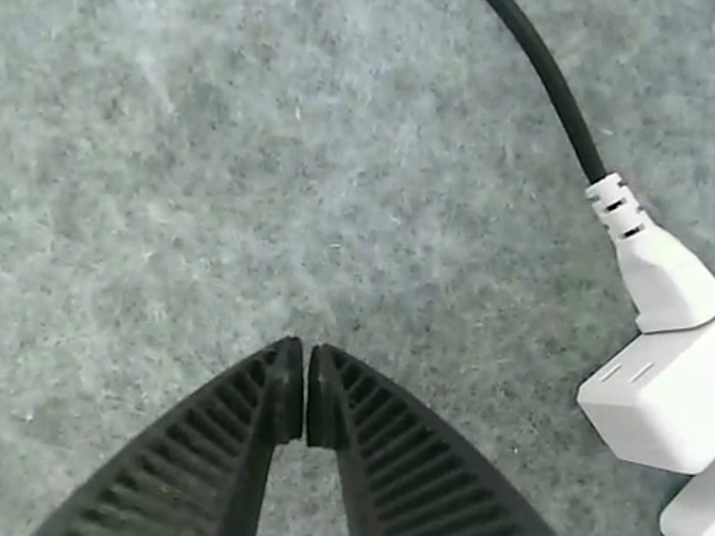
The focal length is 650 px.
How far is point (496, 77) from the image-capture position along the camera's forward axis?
167mm

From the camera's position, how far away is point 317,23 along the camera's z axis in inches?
6.26

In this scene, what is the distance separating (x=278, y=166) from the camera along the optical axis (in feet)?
0.51

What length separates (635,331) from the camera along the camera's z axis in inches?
6.68

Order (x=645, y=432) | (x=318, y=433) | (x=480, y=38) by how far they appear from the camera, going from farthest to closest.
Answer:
1. (x=480, y=38)
2. (x=645, y=432)
3. (x=318, y=433)

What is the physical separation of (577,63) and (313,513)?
13.1 cm

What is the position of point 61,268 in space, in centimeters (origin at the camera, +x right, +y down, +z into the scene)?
(-6.5, 0.0, 14.4)

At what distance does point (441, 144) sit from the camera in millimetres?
163

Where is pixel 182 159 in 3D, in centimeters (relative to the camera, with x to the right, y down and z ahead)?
(-4.0, -2.5, 15.0)

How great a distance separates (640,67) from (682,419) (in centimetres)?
9.3

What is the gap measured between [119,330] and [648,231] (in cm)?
12.3

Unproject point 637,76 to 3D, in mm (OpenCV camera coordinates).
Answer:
(75, -51, 175)

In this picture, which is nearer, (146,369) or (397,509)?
(397,509)

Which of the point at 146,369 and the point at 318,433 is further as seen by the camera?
the point at 146,369

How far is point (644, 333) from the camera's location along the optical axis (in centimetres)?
16.4

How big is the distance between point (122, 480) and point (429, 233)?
94mm

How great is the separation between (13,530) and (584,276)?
0.14 m

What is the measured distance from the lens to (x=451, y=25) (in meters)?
0.17

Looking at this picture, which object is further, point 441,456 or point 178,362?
point 178,362

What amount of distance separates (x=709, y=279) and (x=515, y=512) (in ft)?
0.30

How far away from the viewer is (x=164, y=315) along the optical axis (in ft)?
0.48

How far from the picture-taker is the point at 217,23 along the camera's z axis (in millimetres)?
154

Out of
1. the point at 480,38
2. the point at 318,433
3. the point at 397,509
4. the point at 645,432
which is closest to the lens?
the point at 397,509
